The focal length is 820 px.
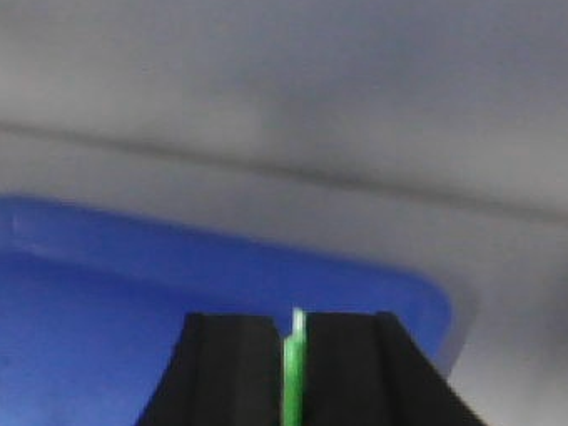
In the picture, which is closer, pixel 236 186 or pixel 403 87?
pixel 403 87

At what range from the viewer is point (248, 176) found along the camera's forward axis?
2.039 feet

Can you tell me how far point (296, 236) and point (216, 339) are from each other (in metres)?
0.428

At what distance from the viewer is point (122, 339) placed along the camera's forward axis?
451 mm

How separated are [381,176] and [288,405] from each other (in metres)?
0.496

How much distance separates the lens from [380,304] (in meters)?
0.435

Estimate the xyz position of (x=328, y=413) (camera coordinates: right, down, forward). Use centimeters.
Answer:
(0.5, 2.3, 9.8)

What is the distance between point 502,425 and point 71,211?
0.925 ft

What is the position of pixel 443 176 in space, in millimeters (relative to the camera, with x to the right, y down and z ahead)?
(110, -26, 570)

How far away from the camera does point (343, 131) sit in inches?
23.20

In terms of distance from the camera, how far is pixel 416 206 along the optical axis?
571 millimetres

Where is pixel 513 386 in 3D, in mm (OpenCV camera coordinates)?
(113, 85, 417)

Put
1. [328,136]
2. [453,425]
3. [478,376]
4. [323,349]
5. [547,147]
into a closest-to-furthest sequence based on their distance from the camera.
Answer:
[453,425]
[323,349]
[478,376]
[547,147]
[328,136]

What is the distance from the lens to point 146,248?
49.4 cm

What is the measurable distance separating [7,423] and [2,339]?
0.222 ft

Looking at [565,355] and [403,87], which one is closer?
[565,355]

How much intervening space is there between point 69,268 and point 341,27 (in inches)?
9.31

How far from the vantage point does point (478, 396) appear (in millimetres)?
412

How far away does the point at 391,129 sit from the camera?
57.1 cm

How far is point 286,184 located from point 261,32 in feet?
0.366

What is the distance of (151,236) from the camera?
49.0 centimetres

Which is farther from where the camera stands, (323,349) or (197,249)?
(197,249)

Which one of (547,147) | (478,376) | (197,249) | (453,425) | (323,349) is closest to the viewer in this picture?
(453,425)
